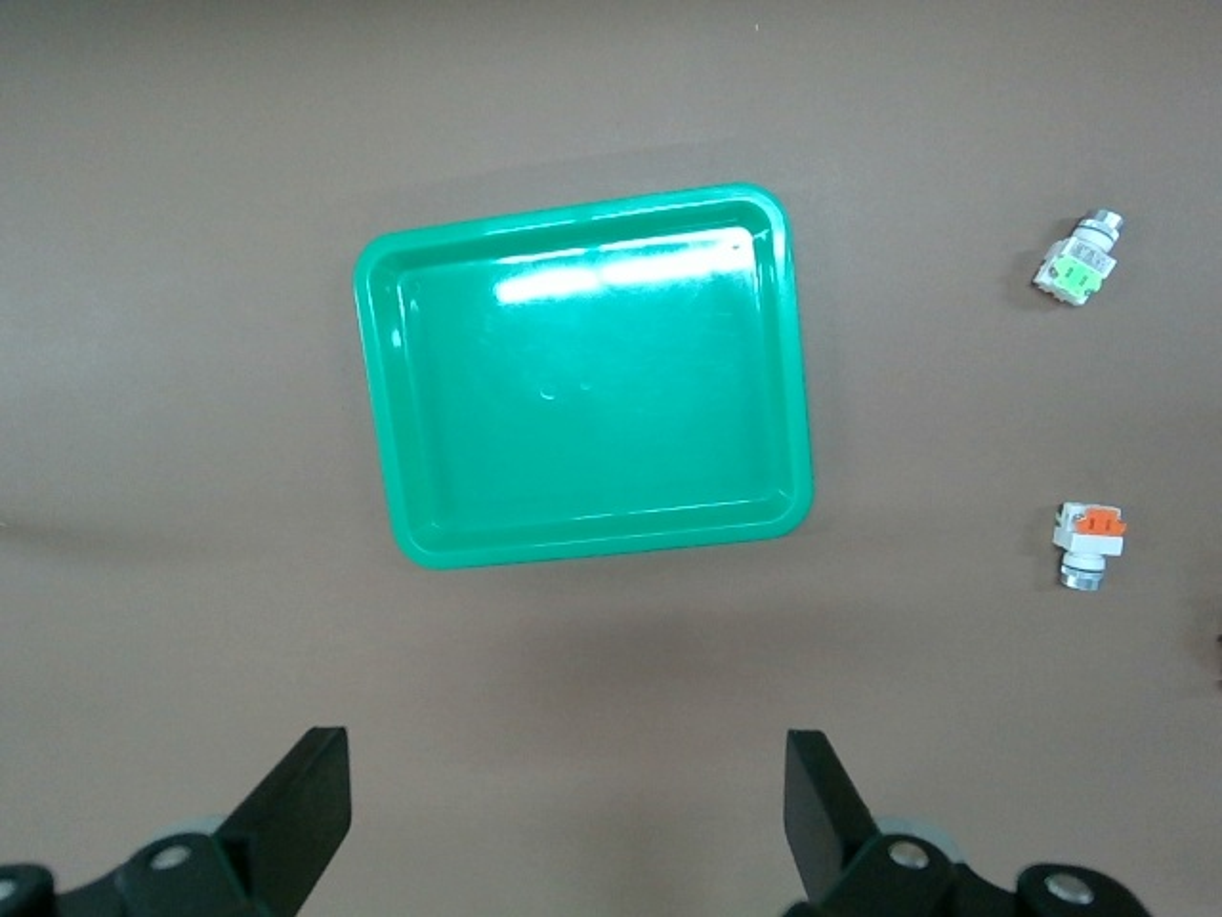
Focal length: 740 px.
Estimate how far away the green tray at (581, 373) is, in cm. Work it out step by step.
Physical size ≈ 33.3 cm
Opposite edges: (372, 403), (803, 355)
Size in pixels = √((803 − 372)² + (403 − 355)²) = 434 px
Depth = focal length × physical size / size in pixels = 740 × 33.3 / 434 = 56.8 cm
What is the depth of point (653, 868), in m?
0.641
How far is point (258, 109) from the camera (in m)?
0.585
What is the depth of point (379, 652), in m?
0.638
